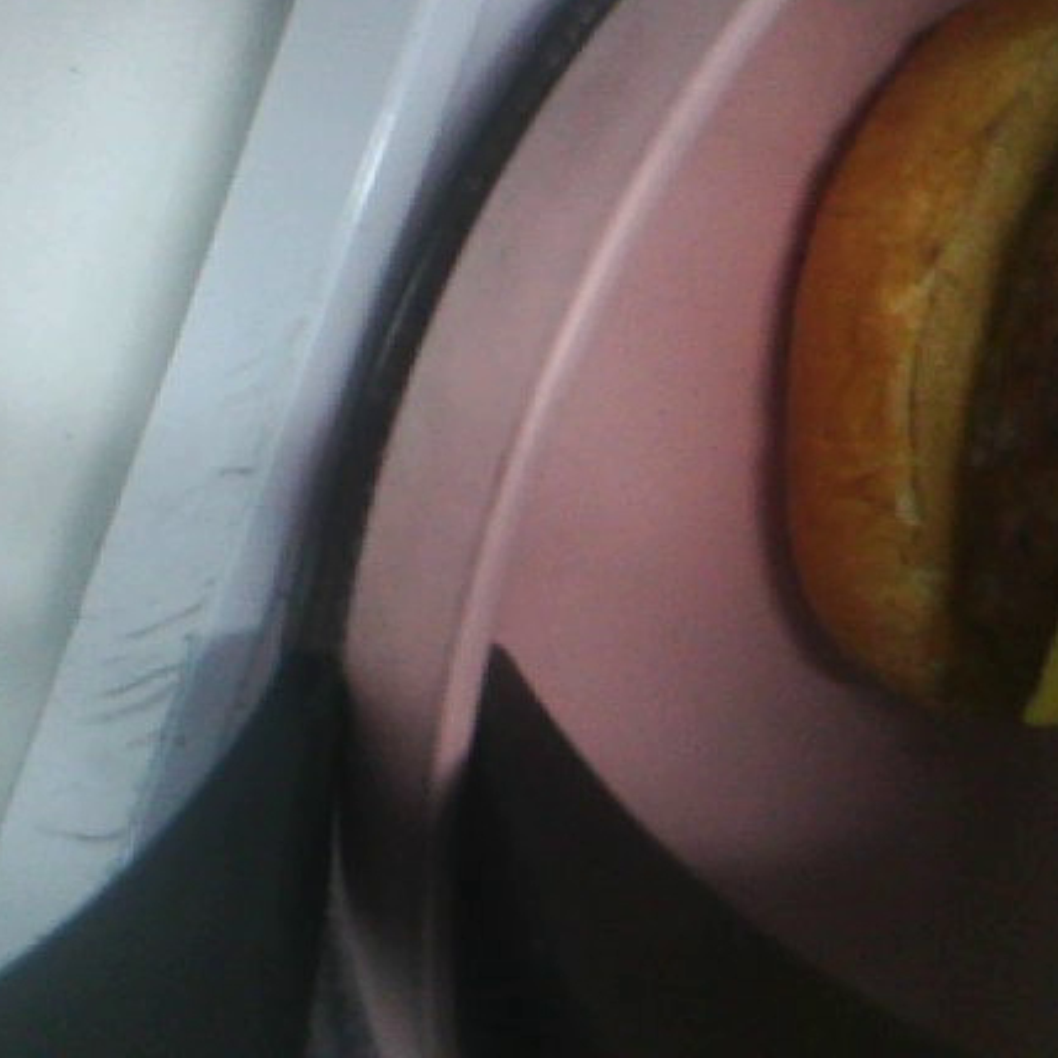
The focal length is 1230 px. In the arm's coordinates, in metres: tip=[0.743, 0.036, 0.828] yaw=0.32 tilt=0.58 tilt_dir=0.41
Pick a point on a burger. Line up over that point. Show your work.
Burger: pixel (898, 420)
Going straight down, the gripper lands at: (103, 506)
Offset right in the picture ≈ 0.068 m
Offset up in the picture ≈ 0.023 m
Picture right, in the arm's axes = (cos(yaw), sin(yaw)) = (cos(0.32), sin(0.32)) = (0.949, 0.315)
Picture up, in the arm's axes = (-sin(yaw), cos(yaw)) = (-0.315, 0.949)
Move = offset right * picture right + offset up * picture up = 0.068 * (0.949, 0.315) + 0.023 * (-0.315, 0.949) = (0.057, 0.043) m
New position = tip + move = (0.743, 0.036) + (0.057, 0.043) = (0.800, 0.079) m
Distance to move = sqrt(0.057^2 + 0.043^2) = 0.071 m
Lined up before the move (within 0.02 m)? 0.071 >= 0.02, so no
